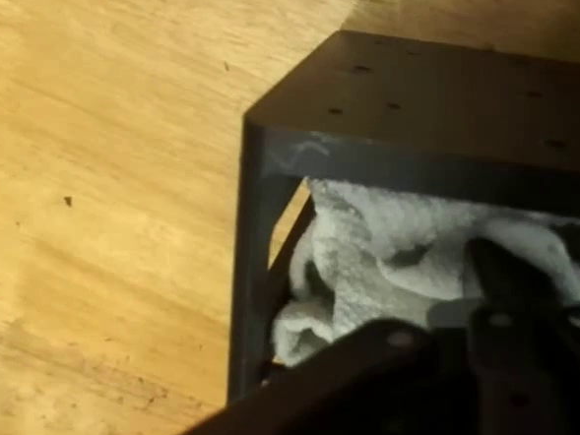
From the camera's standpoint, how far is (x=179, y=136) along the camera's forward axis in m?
0.30

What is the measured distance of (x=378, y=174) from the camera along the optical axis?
0.485 feet

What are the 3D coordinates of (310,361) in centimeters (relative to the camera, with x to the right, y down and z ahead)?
(0.3, 2.3, 11.6)

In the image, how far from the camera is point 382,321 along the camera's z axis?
12.4cm

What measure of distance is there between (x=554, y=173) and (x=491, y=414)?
0.06 m

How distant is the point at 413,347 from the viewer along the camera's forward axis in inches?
4.63

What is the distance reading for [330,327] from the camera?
18.5 cm

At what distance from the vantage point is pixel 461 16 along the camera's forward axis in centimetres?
25.9

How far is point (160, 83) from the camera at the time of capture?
295 mm

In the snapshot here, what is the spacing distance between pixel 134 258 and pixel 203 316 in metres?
0.04

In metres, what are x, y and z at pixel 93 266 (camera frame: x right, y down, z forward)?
(-0.087, 0.021, 0.335)

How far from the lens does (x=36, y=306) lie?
0.35 meters

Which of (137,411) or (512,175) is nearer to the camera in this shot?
(512,175)

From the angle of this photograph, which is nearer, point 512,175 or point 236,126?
point 512,175

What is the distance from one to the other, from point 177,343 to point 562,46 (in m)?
0.21

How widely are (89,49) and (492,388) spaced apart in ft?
0.80

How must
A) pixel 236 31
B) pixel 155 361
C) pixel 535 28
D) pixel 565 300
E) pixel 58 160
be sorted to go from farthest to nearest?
pixel 155 361, pixel 58 160, pixel 236 31, pixel 535 28, pixel 565 300
